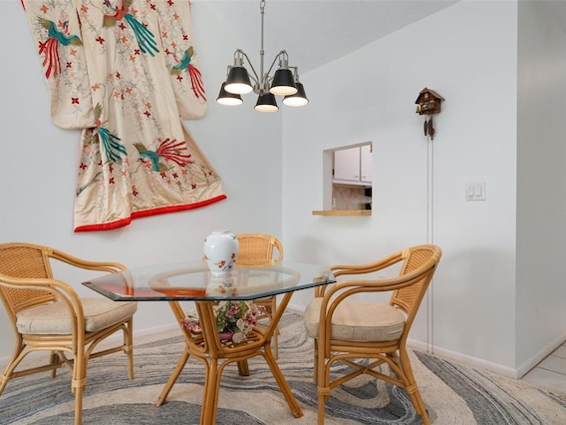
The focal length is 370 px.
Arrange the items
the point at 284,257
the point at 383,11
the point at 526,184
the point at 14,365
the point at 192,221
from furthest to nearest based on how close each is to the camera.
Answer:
the point at 284,257 > the point at 192,221 > the point at 383,11 > the point at 526,184 > the point at 14,365

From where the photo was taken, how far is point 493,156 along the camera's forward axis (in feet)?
7.24

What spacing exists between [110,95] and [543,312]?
11.1 feet

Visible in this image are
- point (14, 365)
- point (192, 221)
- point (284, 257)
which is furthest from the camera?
point (284, 257)

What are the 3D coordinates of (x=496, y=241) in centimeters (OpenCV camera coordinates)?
(129, 18, 220)

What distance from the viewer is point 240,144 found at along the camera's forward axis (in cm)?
344

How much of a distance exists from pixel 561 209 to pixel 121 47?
3.47m

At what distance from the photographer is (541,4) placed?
7.73 feet

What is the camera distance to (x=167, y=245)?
9.81ft

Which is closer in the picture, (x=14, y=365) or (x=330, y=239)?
(x=14, y=365)

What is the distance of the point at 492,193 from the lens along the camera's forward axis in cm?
221

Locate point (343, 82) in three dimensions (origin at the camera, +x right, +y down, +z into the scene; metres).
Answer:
(0.52, -1.13, 3.17)

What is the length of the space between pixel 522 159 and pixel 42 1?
318 cm

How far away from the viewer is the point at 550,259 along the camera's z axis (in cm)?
252

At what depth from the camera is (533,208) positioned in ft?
7.53

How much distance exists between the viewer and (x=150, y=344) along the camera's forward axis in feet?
8.68

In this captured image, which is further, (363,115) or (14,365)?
(363,115)

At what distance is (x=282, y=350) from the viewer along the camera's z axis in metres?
2.51

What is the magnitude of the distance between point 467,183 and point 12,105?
9.65 ft

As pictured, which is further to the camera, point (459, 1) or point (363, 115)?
point (363, 115)

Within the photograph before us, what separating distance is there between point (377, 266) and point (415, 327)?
0.86 m

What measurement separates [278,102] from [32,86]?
81.6 inches

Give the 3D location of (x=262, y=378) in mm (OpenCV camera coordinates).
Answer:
(-116, 947, 2084)
